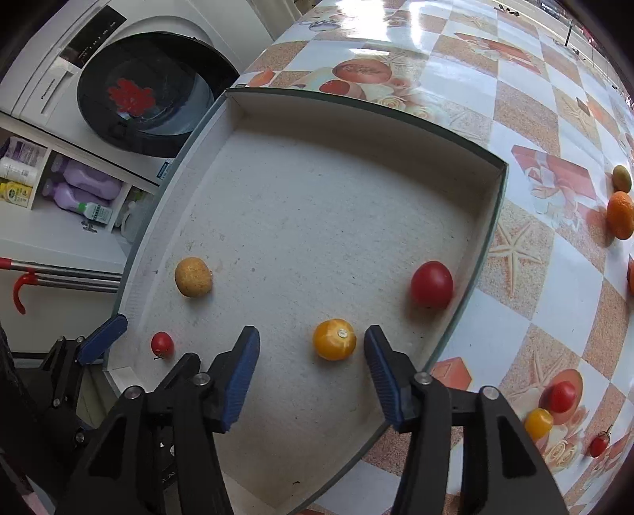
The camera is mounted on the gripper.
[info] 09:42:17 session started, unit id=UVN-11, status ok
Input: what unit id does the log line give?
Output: the unit id is UVN-11.
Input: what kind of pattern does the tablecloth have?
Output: it has a checked pattern with starfish, seashell-like and flower pictures on it.
Input: Find the depth of the spot at pixel (x=308, y=419).
Output: around 13.0 cm
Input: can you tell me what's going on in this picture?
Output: a black gripper is reaching over a shallow tray holding a few small round fruits and tomatoes, with more on the patterned table beside it and a dark pan off to the left.
Input: The shallow white tray near (x=357, y=115) from the larger red tomato near (x=431, y=284), distance?
Output: around 10.8 cm
Input: Could you tell me how far apart the tan round fruit near (x=193, y=276) and the yellow-orange tomato near (x=334, y=339) really are?
Output: around 9.3 cm
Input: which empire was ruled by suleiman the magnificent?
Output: the ottoman empire
Input: the depth at the tan round fruit near (x=193, y=276)?
Output: around 14.0 cm
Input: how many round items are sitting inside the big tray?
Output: four of them
